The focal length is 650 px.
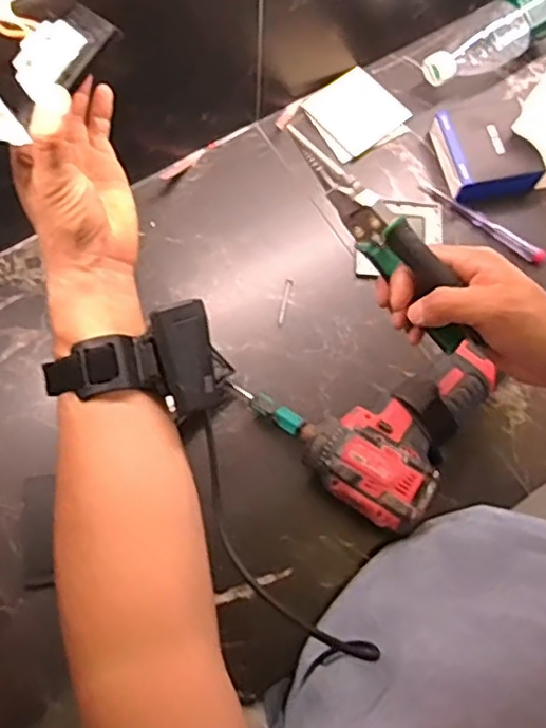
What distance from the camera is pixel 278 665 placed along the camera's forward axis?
566 millimetres

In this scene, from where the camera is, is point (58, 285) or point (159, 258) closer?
point (58, 285)

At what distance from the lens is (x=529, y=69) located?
0.721 metres

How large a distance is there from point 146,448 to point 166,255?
293 millimetres

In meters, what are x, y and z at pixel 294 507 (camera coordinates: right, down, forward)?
(0.018, 0.123, 0.602)

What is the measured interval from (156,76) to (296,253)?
219mm

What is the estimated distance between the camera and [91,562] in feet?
1.215

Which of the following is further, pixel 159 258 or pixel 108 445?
pixel 159 258

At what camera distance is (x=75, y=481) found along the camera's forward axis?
38.4 centimetres

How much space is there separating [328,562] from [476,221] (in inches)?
14.13

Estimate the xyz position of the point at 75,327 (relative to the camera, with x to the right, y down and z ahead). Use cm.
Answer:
(-12.6, -2.5, 41.0)

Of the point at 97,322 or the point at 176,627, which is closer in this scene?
the point at 176,627

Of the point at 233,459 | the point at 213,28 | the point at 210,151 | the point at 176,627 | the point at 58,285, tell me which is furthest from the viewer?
the point at 210,151

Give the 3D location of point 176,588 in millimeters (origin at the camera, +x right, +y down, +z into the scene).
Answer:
(-53, 120, 378)

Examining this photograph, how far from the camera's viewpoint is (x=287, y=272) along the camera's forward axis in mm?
646

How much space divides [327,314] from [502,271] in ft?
0.768

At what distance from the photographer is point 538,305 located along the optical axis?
1.352ft

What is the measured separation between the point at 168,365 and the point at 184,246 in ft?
0.876

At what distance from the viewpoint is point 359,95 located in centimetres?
69.2

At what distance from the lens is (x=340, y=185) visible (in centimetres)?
43.1

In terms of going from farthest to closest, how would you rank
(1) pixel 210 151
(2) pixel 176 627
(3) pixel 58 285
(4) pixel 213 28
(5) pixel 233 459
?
1. (1) pixel 210 151
2. (5) pixel 233 459
3. (4) pixel 213 28
4. (3) pixel 58 285
5. (2) pixel 176 627

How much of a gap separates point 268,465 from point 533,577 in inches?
10.06

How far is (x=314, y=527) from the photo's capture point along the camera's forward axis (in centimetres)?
59.6
